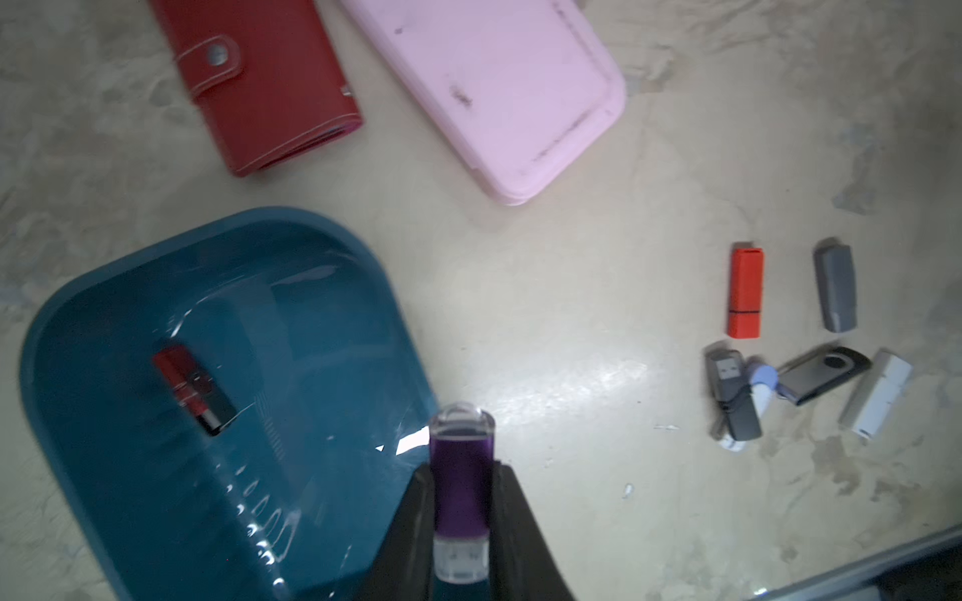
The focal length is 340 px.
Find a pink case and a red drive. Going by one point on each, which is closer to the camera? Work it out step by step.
Pink case: pixel (509, 69), depth: about 16.9 cm
Red drive: pixel (746, 257), depth: about 21.9 cm
Depths: 16.9 < 21.9
Closer to the camera: pink case
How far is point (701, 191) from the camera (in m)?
0.217
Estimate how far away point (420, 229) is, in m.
0.204
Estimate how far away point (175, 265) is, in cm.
15.0
